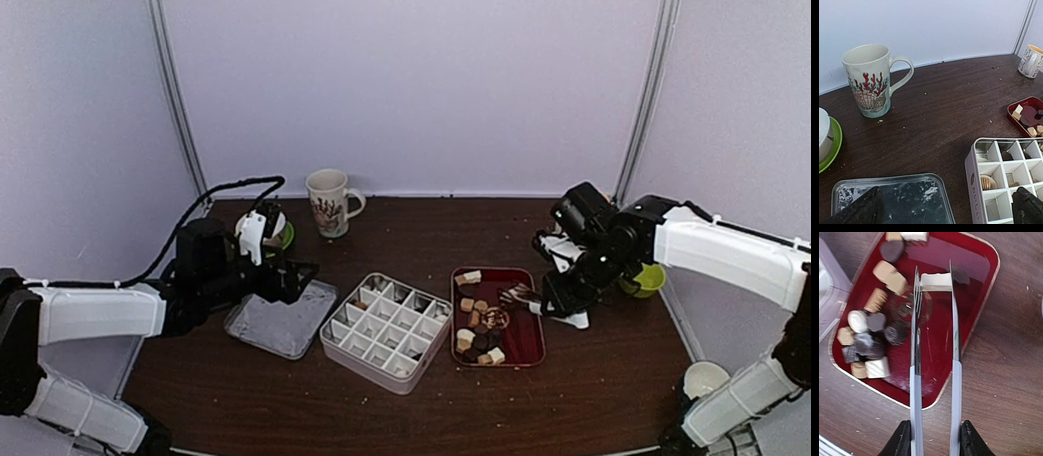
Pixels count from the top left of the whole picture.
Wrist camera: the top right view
Do I correct left or right to get aligned with the green saucer near (836, 144)?
[A] left
[B] right
[A]
Do I correct left or right to get aligned with the white divided box near (970, 173)?
[A] right
[B] left
[A]
Do I correct left or right to get aligned with the metal lid near (896, 201)?
[A] right
[B] left
[B]
Do I correct left or right to get aligned with the patterned mug near (868, 79)?
[A] left
[B] right
[A]
Do I correct left or right to get aligned with the tan round near (985, 182)?
[A] left
[B] right
[B]
How far in front of the tool tip does the metal lid near (896, 201) sit along the tool axis, ignoring sideways offset?
[A] 7.5cm
[B] 5.1cm
[A]
Forward distance along the tool axis, fingertips to the white divided box near (970, 173)?
[A] 12.4cm
[B] 4.4cm
[C] 7.4cm
[A]
